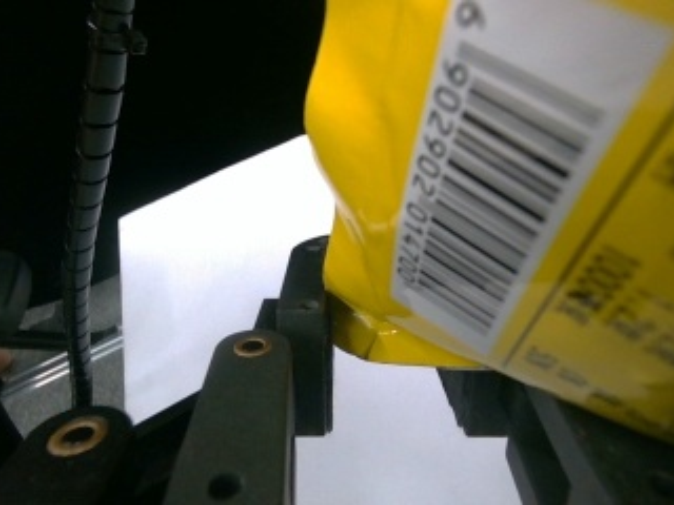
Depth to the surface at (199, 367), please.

approx. 10.7 inches

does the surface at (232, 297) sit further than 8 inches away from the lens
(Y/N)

Y

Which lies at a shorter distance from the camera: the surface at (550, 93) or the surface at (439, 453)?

the surface at (550, 93)

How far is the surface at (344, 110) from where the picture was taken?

approx. 2.4 inches

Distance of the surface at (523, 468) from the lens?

approx. 2.9 inches

